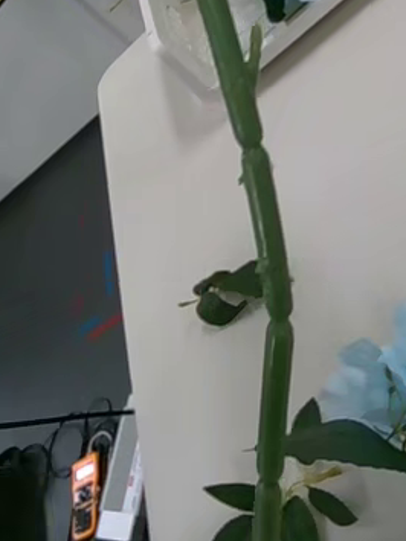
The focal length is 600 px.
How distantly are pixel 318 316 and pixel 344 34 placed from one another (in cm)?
34.1

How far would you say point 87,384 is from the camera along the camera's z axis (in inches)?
77.83

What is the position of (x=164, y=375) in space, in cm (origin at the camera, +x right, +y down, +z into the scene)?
(-3.7, 10.0, 60.6)

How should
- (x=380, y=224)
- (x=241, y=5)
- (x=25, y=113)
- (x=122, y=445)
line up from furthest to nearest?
(x=25, y=113) → (x=122, y=445) → (x=241, y=5) → (x=380, y=224)

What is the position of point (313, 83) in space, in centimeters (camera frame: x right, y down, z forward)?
(12.3, -20.9, 64.2)

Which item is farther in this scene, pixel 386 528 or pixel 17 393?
pixel 17 393

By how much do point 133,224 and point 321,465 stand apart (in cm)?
41.4

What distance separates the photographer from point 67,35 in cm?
243.3

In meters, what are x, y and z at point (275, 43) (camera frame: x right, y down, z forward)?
(0.084, -0.266, 0.671)

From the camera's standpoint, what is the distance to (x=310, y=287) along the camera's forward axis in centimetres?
52.5

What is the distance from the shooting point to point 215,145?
2.358 ft

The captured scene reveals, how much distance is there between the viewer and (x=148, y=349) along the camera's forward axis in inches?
25.12

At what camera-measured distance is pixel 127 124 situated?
0.905 meters

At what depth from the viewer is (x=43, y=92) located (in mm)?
2630

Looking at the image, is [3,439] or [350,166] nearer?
[350,166]

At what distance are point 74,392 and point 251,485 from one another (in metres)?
1.632

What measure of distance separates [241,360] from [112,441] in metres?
1.313

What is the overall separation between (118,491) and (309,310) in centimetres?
123.7

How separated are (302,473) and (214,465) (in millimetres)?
89

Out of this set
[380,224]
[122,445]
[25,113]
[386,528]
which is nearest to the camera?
[386,528]

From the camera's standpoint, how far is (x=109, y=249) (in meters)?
2.232

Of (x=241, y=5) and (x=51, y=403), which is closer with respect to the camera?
(x=241, y=5)

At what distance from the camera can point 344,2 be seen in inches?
26.30
